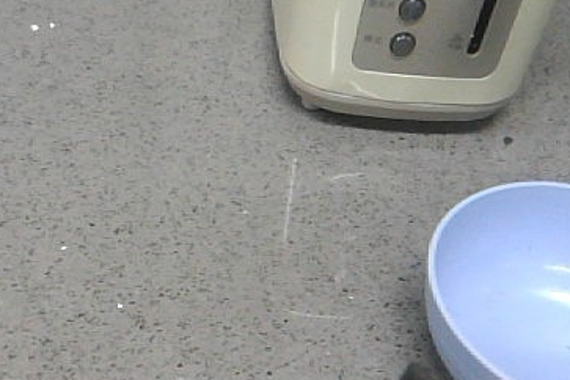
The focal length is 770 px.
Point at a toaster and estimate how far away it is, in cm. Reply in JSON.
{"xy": [387, 33], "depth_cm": 42.0}
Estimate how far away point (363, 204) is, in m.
0.430
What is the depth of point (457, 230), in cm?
35.2
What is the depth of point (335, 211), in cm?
42.5
